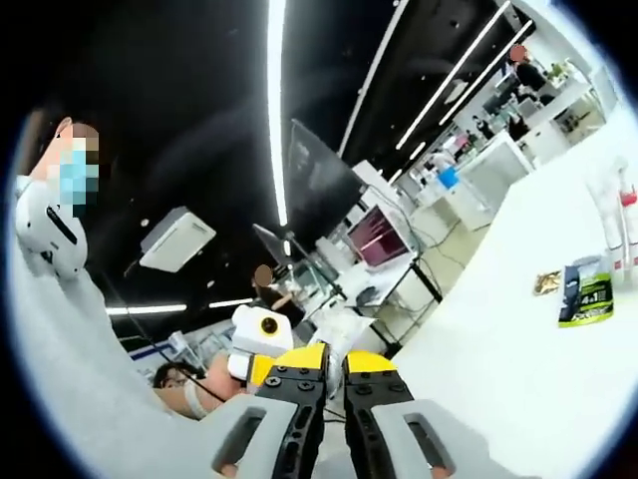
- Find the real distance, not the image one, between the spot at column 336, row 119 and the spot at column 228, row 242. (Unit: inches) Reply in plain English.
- A string stretched from the spot at column 336, row 119 to the spot at column 228, row 242 would measure 113.2 in.
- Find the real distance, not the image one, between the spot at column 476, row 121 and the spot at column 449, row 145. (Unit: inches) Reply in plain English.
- A string stretched from the spot at column 476, row 121 to the spot at column 449, row 145 would measure 42.9 in.
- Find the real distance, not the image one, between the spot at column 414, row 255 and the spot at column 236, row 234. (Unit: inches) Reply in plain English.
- A string stretched from the spot at column 414, row 255 to the spot at column 236, row 234 would measure 138.3 in.
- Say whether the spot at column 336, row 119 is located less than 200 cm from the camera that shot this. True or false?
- false
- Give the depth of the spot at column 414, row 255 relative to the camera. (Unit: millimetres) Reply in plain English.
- In camera coordinates, the spot at column 414, row 255 has a depth of 733 mm.
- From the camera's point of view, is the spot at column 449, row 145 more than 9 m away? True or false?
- false
